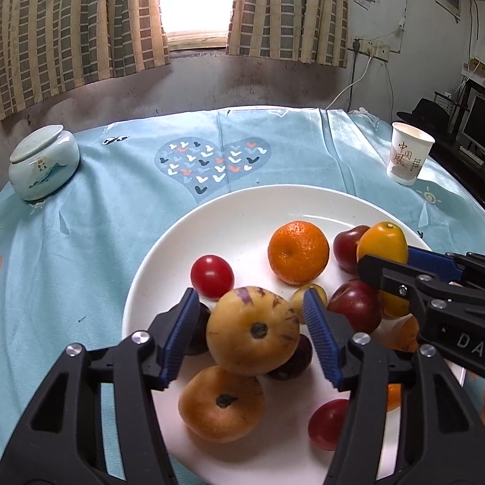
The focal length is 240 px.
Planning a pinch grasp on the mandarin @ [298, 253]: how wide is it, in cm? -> 4.5 cm
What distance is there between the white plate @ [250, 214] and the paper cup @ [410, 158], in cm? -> 25.8 cm
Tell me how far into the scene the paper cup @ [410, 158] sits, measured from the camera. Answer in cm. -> 27.6 cm
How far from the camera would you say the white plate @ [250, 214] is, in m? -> 0.216 m
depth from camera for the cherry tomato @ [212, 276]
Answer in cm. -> 15.5 cm
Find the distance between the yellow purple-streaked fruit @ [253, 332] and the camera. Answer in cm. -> 10.0 cm
